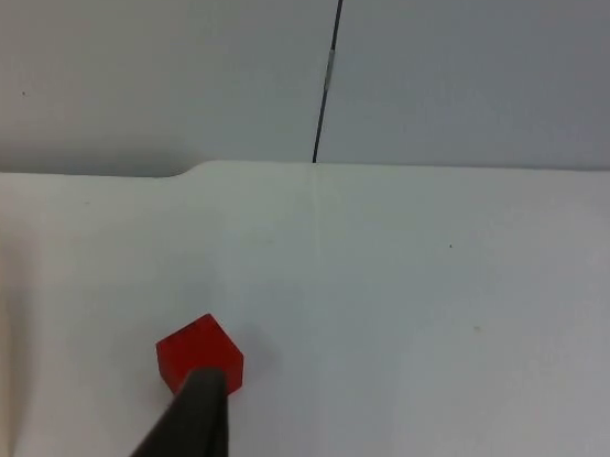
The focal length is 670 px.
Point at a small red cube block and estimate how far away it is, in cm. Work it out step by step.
Pixel: (199, 345)
Edge pixels: (167, 383), (233, 344)
Apparent span = √((233 - 167)² + (383 - 344)²) = 77 px
Physical span ≈ 6.3 cm
Depth = focal length × physical span / apparent span = 670 × 6.3 / 77 = 54.8 cm
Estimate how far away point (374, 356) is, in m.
0.57
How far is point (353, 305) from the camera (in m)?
0.61
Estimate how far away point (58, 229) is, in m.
0.65
